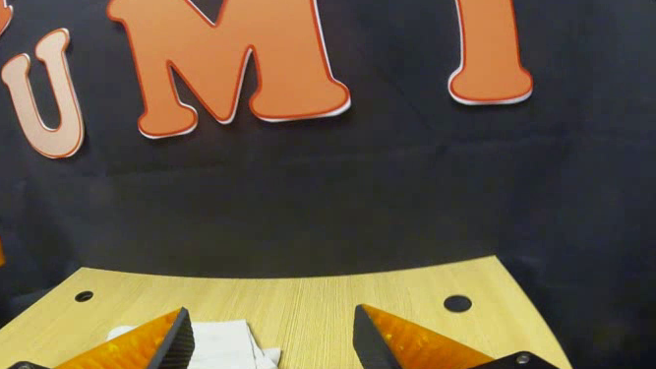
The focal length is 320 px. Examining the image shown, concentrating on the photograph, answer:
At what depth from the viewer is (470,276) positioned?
0.576m

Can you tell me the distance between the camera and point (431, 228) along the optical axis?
23.05 inches

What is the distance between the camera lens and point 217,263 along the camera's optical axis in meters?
0.634

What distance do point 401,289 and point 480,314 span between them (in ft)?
0.562

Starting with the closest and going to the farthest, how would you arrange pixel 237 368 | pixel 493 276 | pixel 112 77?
1. pixel 237 368
2. pixel 112 77
3. pixel 493 276

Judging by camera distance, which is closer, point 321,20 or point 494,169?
point 321,20

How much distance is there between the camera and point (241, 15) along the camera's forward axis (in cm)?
39.4

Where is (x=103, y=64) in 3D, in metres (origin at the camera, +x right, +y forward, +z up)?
(-0.390, 0.419, 0.249)

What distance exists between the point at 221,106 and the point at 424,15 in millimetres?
361

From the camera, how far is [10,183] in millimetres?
532

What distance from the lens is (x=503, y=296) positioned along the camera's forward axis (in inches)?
19.51

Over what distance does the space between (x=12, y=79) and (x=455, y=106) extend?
931mm

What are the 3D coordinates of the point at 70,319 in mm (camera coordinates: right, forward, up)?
(-569, 479, -370)

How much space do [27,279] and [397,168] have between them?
113.8 centimetres

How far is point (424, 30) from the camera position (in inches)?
16.16

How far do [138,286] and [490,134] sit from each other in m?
0.842

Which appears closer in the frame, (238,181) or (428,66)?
(428,66)

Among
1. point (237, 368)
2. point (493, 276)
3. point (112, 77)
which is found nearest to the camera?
point (237, 368)

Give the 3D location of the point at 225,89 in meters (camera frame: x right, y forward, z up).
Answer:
(-0.155, 0.450, 0.170)

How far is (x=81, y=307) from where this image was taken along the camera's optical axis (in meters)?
0.528

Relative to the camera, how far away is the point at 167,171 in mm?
522

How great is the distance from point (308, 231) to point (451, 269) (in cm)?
31.9

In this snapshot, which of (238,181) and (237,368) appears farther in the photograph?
(238,181)
